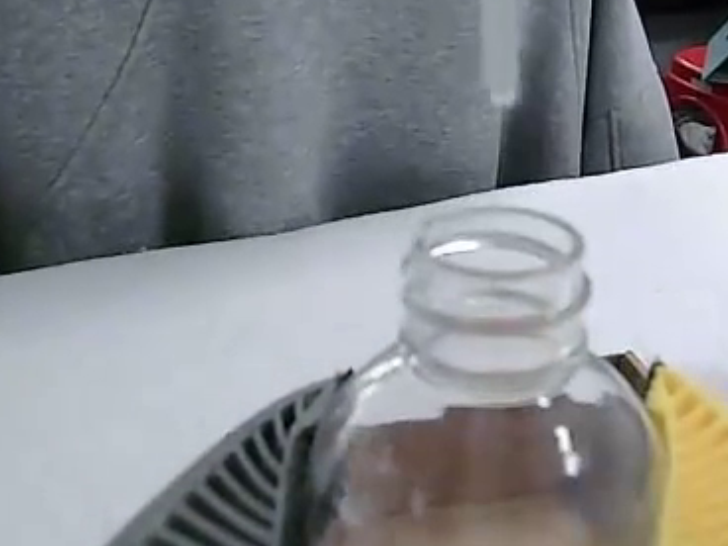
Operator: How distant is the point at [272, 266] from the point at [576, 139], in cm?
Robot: about 22.4 centimetres
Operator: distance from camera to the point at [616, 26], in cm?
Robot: about 55.9 centimetres
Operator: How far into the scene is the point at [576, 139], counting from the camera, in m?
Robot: about 0.581 metres
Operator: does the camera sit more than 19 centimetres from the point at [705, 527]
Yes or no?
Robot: no
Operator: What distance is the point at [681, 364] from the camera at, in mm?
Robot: about 410 millimetres
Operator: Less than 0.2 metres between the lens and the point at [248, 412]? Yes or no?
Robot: no
